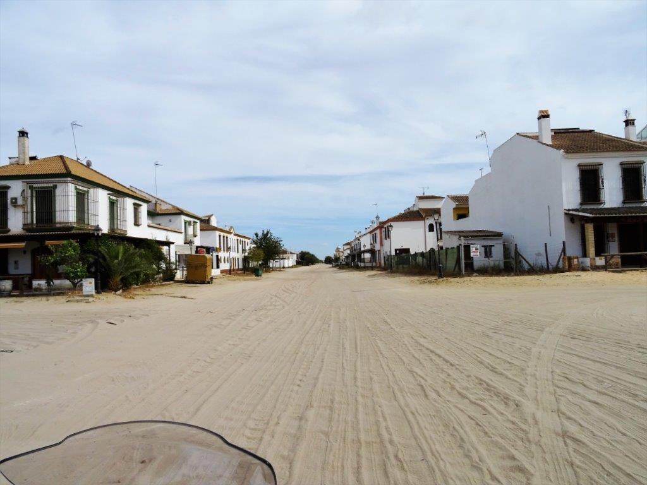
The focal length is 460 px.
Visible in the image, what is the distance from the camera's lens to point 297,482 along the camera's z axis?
3.23 metres

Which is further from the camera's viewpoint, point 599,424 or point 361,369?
point 361,369

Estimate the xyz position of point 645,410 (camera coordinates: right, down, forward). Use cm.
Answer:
(301, 157, 430)

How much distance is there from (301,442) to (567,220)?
2513cm

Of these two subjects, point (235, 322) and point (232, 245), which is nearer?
point (235, 322)

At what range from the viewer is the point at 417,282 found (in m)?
25.3

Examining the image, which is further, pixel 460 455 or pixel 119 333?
pixel 119 333

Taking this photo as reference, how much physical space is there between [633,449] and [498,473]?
1.16 metres

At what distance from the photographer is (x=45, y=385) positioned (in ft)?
19.6

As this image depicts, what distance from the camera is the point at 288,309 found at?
14461 mm

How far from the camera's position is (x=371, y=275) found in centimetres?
4238

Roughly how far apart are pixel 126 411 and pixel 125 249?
1943 centimetres

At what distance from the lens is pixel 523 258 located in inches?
1011

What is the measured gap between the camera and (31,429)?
443 centimetres

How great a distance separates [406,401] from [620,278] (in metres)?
19.4

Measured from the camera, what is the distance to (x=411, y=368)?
6273mm

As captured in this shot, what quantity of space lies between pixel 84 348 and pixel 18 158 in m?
24.1

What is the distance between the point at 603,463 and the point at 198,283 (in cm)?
2975

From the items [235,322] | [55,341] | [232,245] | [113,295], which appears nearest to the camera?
[55,341]

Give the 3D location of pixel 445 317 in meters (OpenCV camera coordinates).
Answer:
(2.96, 1.82, 11.22)

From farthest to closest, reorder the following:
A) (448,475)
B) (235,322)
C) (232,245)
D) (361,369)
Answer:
(232,245)
(235,322)
(361,369)
(448,475)

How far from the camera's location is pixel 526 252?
28906mm

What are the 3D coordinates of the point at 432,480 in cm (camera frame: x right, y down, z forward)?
(76, 166, 321)
